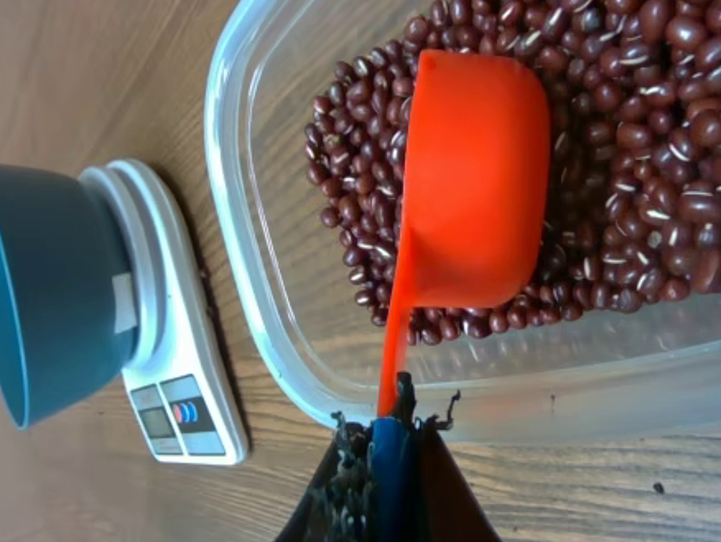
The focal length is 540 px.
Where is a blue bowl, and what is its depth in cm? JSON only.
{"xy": [50, 269], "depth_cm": 28.1}
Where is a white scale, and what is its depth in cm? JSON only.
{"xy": [176, 384], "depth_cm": 35.1}
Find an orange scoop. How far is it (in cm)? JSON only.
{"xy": [478, 137], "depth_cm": 10.9}
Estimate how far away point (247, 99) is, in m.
0.28
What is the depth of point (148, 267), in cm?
32.5
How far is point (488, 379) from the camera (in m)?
0.19
